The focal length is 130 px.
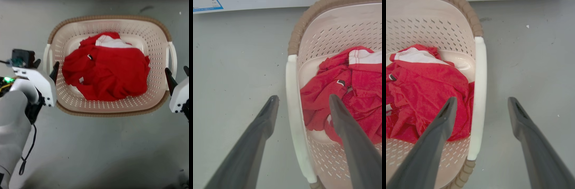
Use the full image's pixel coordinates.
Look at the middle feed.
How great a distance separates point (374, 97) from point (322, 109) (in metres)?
0.10

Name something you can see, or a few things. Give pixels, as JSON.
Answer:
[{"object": "white panel", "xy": [258, 2]}]

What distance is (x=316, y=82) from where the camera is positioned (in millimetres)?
275

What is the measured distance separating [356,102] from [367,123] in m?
0.04

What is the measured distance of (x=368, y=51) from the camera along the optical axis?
0.750ft

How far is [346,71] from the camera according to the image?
0.831 ft

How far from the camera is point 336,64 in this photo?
0.26 m

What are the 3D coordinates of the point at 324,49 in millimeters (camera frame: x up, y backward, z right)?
(93, -254, 76)

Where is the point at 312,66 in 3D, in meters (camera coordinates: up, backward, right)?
(0.067, -0.297, 0.059)

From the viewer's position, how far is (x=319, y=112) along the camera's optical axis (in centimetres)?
25.7

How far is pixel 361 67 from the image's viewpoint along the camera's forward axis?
0.744 feet

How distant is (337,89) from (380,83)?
3.22 inches

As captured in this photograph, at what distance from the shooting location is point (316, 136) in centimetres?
26.8

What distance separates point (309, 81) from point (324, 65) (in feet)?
0.16

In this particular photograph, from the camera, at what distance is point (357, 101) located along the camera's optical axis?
0.23 m
